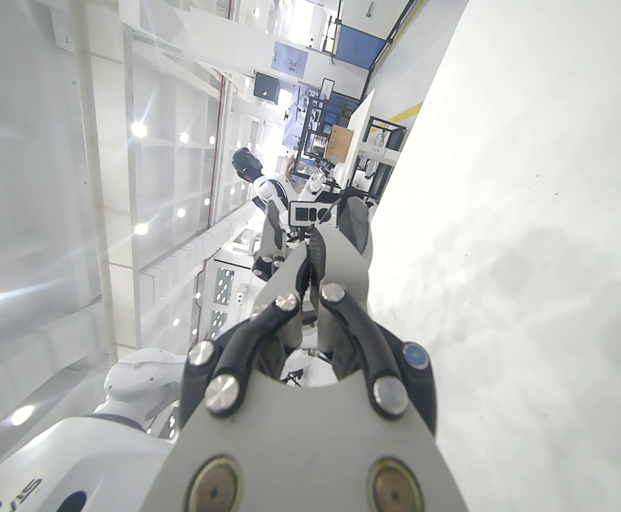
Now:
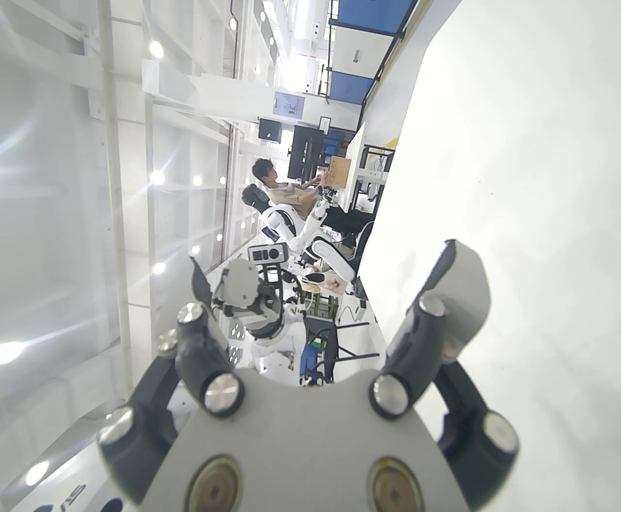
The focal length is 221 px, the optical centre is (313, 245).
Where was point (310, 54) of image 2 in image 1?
[318, 2]
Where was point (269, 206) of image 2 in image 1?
[261, 175]
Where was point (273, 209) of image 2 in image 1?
[265, 178]
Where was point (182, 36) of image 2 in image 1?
out of view
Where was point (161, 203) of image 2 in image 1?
[144, 158]
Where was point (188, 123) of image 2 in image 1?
[175, 68]
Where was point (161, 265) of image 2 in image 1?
[144, 226]
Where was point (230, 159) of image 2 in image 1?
[221, 117]
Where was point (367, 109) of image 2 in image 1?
[374, 76]
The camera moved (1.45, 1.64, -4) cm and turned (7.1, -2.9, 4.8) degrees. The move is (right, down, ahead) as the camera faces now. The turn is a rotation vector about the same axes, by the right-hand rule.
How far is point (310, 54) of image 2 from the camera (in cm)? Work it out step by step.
Same point in image 1: (318, 2)
Lens distortion: small
With the camera's turn undone = (318, 2) rotated by (-7.1, 2.9, -4.8) degrees = (311, 55)
Disparity in x = 311 − 310 = 1 px, too small to triangulate
Estimated depth ≈ 496.7 cm
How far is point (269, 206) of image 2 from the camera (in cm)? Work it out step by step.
Same point in image 1: (261, 175)
Lens distortion: small
With the camera's turn undone = (261, 175) rotated by (-7.1, 2.9, -4.8) degrees = (270, 209)
Disparity in y = 209 − 206 = 3 px, too small to triangulate
Estimated depth ≈ 197.1 cm
